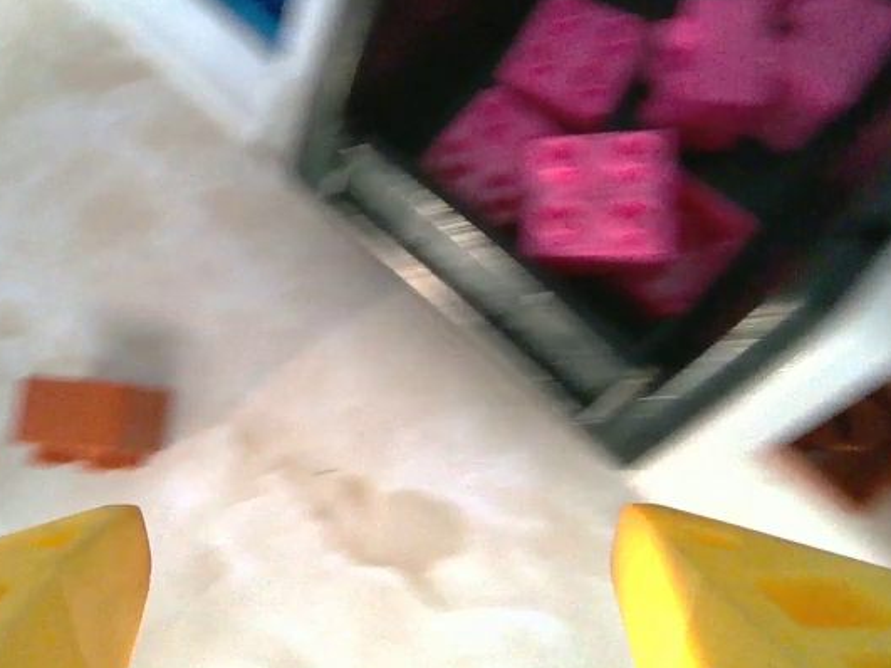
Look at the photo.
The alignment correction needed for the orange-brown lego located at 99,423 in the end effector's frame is 76 millimeters left and 38 millimeters down.
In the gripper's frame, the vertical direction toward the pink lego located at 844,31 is up.
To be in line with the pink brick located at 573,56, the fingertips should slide 57 millimeters right.
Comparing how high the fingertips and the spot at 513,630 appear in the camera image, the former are higher.
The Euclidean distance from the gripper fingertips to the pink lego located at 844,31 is 175 millimeters.
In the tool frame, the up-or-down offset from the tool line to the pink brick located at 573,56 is 50 millimeters up.
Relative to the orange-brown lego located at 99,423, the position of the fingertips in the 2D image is lower.
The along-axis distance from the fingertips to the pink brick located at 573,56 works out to 132 millimeters.
